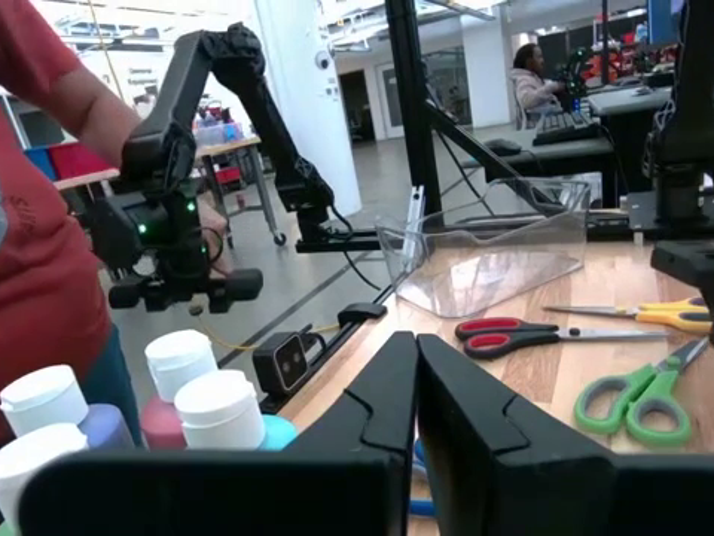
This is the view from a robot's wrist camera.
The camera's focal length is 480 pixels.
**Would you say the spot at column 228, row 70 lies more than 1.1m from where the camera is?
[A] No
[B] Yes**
A

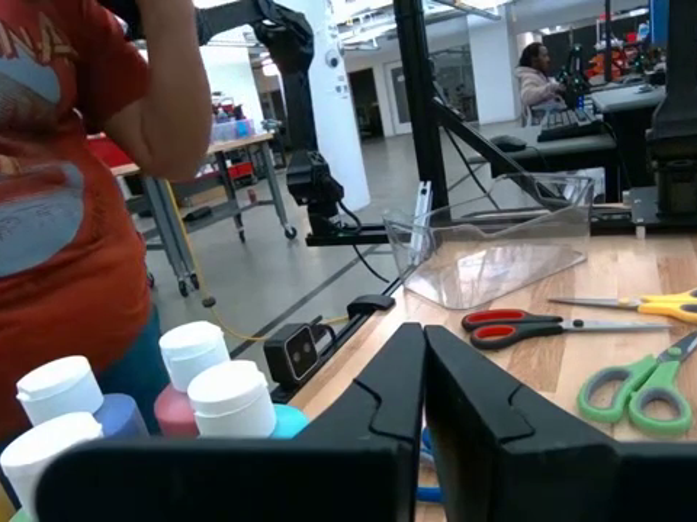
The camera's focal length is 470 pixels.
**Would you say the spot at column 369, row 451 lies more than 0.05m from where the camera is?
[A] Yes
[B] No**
B

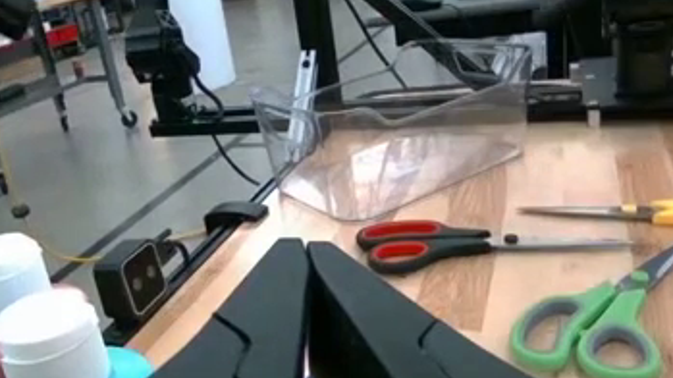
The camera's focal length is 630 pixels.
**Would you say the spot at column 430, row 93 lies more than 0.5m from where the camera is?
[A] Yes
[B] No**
A

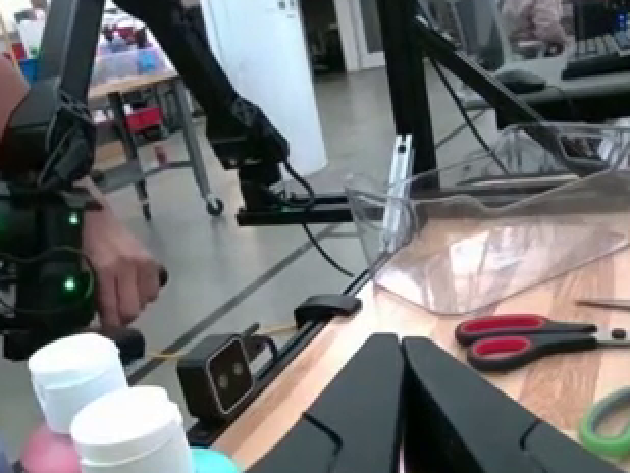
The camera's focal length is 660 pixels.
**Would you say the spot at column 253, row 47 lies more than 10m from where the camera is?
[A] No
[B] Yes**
A

